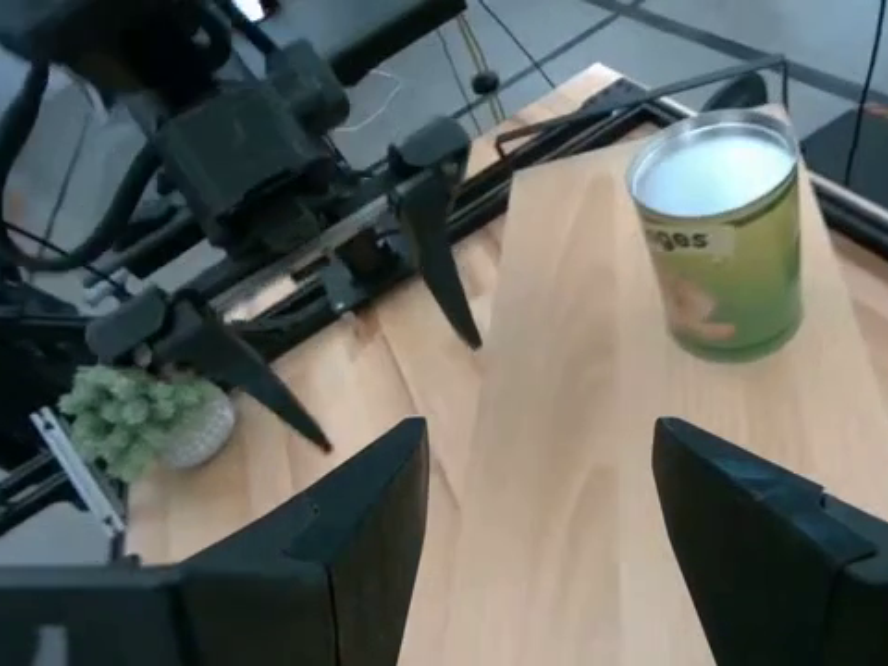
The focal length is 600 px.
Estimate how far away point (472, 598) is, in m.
0.28
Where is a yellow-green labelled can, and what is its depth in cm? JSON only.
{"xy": [713, 172], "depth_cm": 24.8}
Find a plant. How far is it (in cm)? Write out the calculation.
Position in the image: (124, 407)
Opposite edges: (89, 367), (171, 441)
Apparent span = sqrt((171 - 89)**2 + (441 - 367)**2) = 110 px
True span ~ 10.5 cm
Distance = focal length * true span / apparent span = 600 * 10.5 / 110 = 57.3 cm
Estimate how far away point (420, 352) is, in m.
0.61
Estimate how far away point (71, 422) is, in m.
0.64
